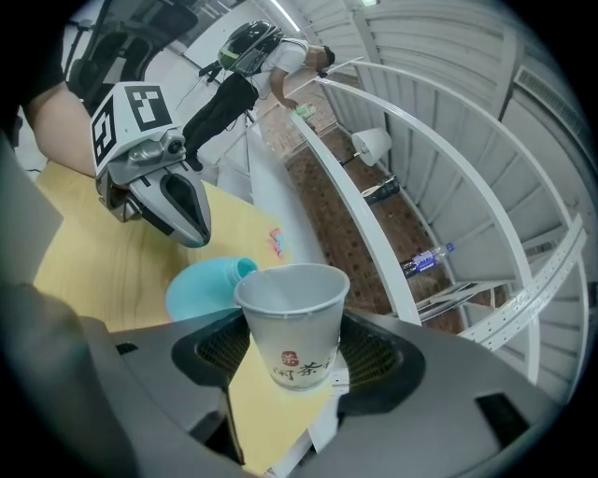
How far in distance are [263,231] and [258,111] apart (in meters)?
4.300

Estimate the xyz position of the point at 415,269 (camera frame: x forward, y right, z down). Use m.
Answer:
(0.396, 0.413, 0.098)

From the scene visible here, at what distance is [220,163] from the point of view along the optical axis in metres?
1.437

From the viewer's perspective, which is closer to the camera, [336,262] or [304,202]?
[336,262]

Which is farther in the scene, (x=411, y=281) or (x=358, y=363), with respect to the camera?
(x=411, y=281)

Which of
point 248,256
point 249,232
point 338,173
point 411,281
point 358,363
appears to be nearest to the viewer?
point 358,363

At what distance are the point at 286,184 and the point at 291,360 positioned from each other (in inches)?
53.00

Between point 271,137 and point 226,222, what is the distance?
251.3 centimetres

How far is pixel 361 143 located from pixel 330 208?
24.46 inches

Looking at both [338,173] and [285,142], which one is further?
[285,142]

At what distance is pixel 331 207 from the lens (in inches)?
48.21

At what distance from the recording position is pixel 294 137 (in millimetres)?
1763

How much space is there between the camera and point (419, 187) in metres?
0.671

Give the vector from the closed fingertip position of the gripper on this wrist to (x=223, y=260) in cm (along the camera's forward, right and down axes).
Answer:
(1.3, -5.8, -3.5)

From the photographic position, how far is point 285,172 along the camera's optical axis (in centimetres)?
146.3

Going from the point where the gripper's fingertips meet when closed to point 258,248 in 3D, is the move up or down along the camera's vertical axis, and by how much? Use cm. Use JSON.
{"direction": "up", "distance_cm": 3.2}

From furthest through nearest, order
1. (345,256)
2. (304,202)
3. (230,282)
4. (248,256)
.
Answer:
(304,202) > (345,256) > (248,256) > (230,282)

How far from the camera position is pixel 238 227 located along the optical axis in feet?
1.088

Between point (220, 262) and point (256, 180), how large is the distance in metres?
0.832

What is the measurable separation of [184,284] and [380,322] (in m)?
0.168

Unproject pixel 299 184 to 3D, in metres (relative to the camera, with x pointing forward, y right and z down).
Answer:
(1.504, 0.045, -0.628)

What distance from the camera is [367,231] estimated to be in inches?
15.97

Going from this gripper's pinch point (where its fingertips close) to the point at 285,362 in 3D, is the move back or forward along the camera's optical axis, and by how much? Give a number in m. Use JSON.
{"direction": "back", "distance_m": 0.036}

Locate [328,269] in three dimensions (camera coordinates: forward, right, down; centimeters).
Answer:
(9.5, 2.3, 2.0)

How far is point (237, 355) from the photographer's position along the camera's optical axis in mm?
73

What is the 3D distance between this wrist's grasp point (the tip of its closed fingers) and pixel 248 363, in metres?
0.188

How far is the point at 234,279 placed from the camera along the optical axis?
0.104 metres
